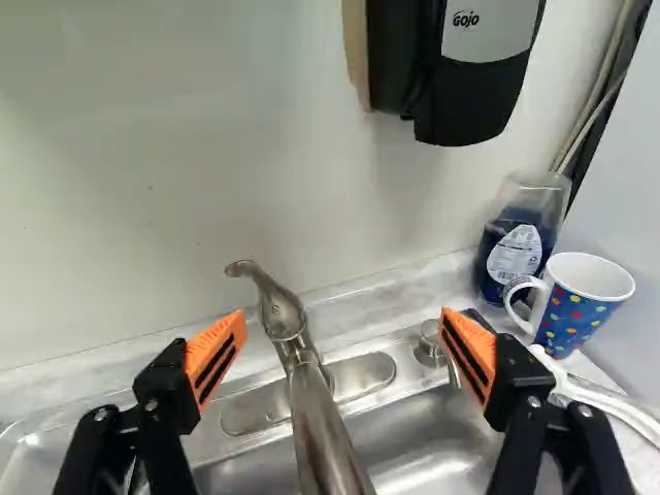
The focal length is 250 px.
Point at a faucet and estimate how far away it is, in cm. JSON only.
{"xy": [331, 469], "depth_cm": 13.3}
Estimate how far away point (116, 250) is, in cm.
28.5
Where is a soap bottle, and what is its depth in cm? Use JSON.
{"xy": [521, 229], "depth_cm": 32.8}
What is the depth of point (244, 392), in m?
0.373
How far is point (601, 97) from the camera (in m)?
0.310
